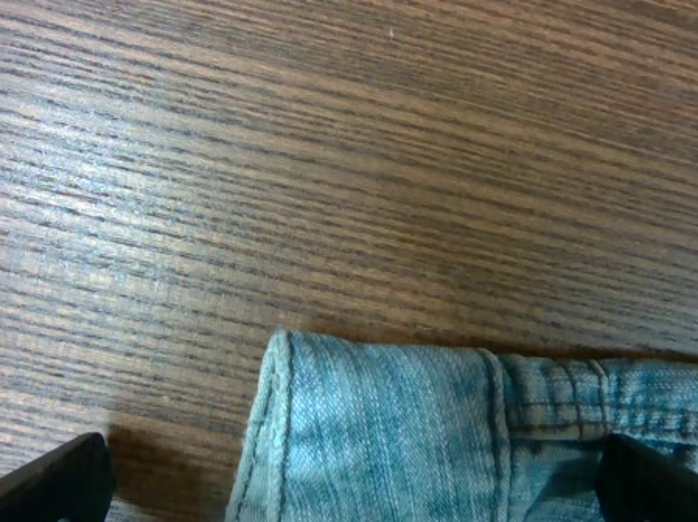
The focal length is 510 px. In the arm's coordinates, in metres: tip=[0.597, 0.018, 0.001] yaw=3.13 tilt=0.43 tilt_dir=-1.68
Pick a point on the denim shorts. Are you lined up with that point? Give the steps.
Denim shorts: at (422, 448)
Spot straight below the gripper: (353, 459)
Error right in the picture ~ 0.013 m
Error up in the picture ~ 0.002 m
Picture right, in the arm's axes = (cos(yaw), sin(yaw)) = (cos(3.13), sin(3.13)) = (-1.000, 0.012)
Picture up, in the arm's axes = (-sin(yaw), cos(yaw)) = (-0.012, -1.000)
Move = error right * picture right + error up * picture up = 0.013 * (-1.000, 0.012) + 0.002 * (-0.012, -1.000) = (-0.013, -0.002) m
Goal = tip + move = (0.597, 0.018) + (-0.013, -0.002) = (0.584, 0.016) m
Distance to move = sqrt((-0.013)**2 + (-0.002)**2) = 0.013 m
Lined up (within 0.02 m)? 0.013 < 0.02, so yes
